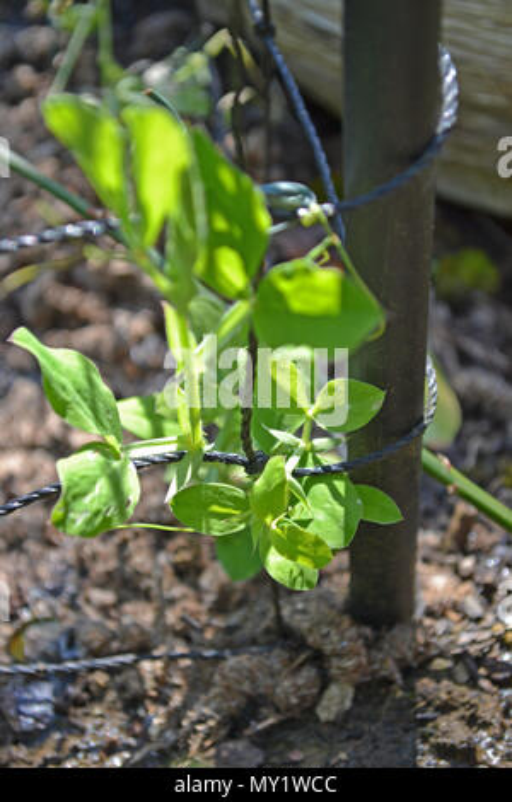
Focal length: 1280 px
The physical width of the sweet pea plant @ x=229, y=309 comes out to 12.0 cm.
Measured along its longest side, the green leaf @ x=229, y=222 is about 5.0 cm.
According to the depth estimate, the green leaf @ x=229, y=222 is 37.5 cm from the camera.
